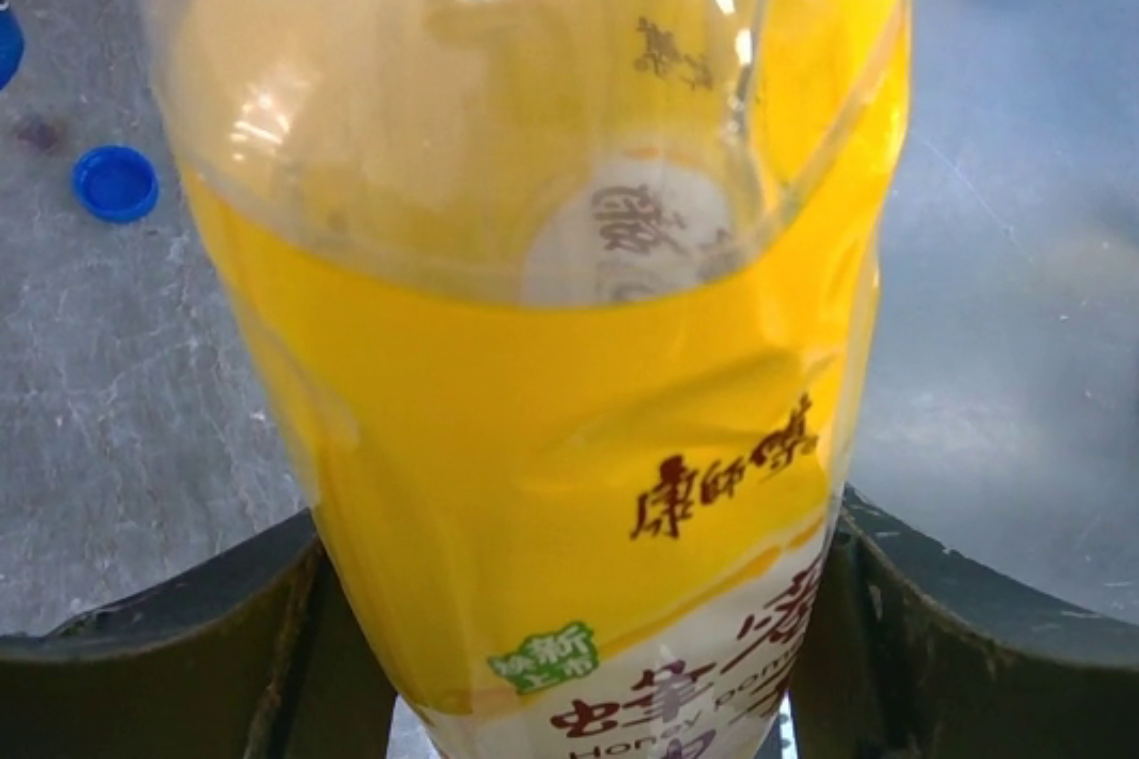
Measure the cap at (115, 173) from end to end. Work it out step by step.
Real span: about 3.3 cm
Edge pixels: (115, 146), (115, 221)
Apparent span = 221 - 146 = 75 px
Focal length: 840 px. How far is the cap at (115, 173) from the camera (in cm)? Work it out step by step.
Distance from the camera = focal length * real span / apparent span = 840 * 3.3 / 75 = 37.0 cm
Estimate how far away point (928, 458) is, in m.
0.46
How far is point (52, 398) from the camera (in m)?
0.33
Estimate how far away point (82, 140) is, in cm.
35.6
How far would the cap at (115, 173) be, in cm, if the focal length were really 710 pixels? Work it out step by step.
Distance from the camera = focal length * real span / apparent span = 710 * 3.3 / 75 = 31.2 cm
